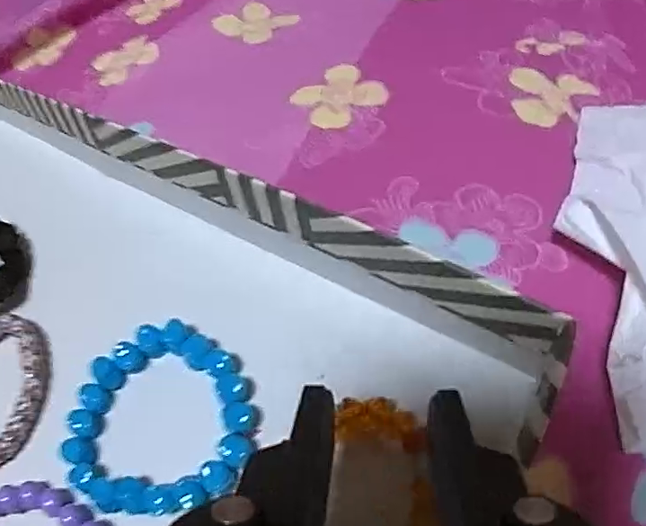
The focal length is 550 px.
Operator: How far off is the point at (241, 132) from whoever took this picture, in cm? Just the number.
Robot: 23
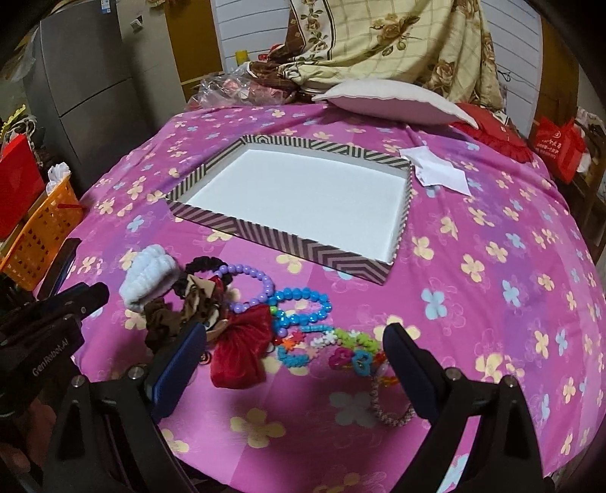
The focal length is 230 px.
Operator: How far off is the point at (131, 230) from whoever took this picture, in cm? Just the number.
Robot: 33
